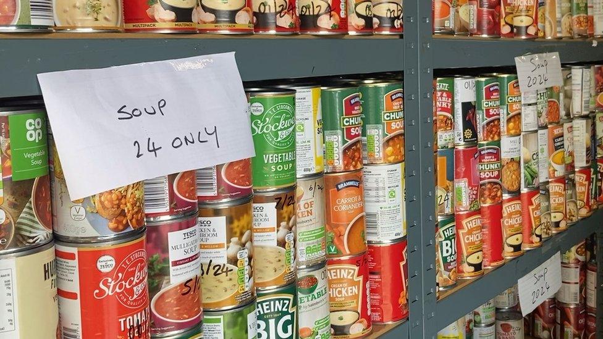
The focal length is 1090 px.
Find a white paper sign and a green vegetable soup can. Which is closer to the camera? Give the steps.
White paper sign: at (147, 120), depth ≈ 102.7 cm
Green vegetable soup can: at (273, 138), depth ≈ 117.0 cm
Compare the depths: 102.7 < 117.0
Answer: white paper sign
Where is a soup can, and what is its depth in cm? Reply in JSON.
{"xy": [175, 275], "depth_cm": 107.2}
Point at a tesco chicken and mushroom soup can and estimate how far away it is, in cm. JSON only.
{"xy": [274, 238], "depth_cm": 119.3}
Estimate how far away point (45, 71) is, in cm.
95.2
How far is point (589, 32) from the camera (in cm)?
185.8
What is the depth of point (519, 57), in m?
1.63
